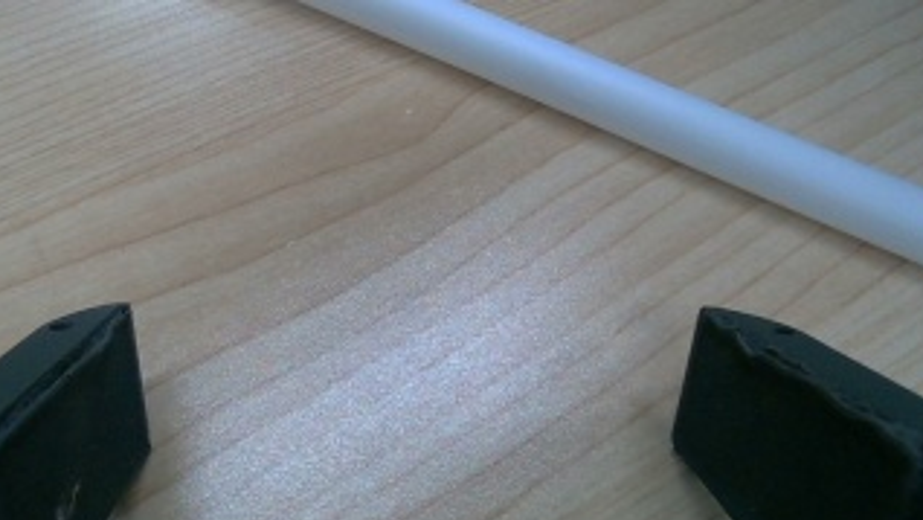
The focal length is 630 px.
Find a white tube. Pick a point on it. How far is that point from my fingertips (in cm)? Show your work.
Where the fingertips would meet: at (424, 390), depth ≈ 11.4 cm
White tube: at (895, 213), depth ≈ 11.4 cm
Ahead = object depth - fingertip depth = 11.4 - 11.4 = 0.0 cm
Right of the fingertips ≈ 8.6 cm
Down from the fingertips ≈ -3.2 cm
Total distance = sqrt(ahead^2 + right^2 + down^2) = sqrt(0.0^2 + 8.6^2 + (-3.2)^2) = 9.2 cm
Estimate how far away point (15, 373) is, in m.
0.070
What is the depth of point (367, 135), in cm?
12.7
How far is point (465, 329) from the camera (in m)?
0.109
